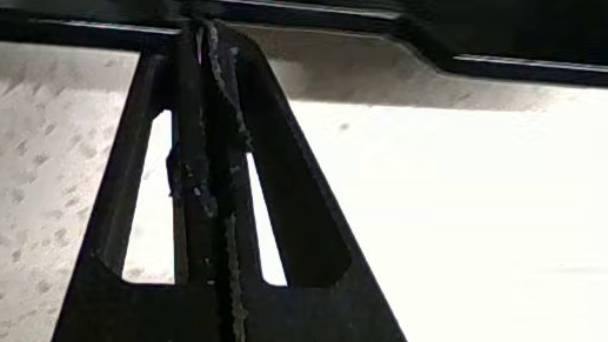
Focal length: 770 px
Question: What distance is the spot at pixel (580, 135) from the camera at?
Answer: 23.5cm

Question: distance from camera to the spot at pixel (68, 241)?
Answer: 19.4cm

Question: Can you tell how far the spot at pixel (565, 317) is from the camera?
Answer: 27.4cm

Question: How far is the spot at pixel (532, 125) located from the spot at pixel (565, 317)?
Answer: 7.6cm

Question: Range to the spot at pixel (86, 141)?
Answer: 18.1cm

Question: How far away from the viewer does the spot at pixel (446, 120) sit?
Answer: 21.6cm

Question: How far away from the viewer does the spot at pixel (532, 125) sit?
Answer: 22.9cm

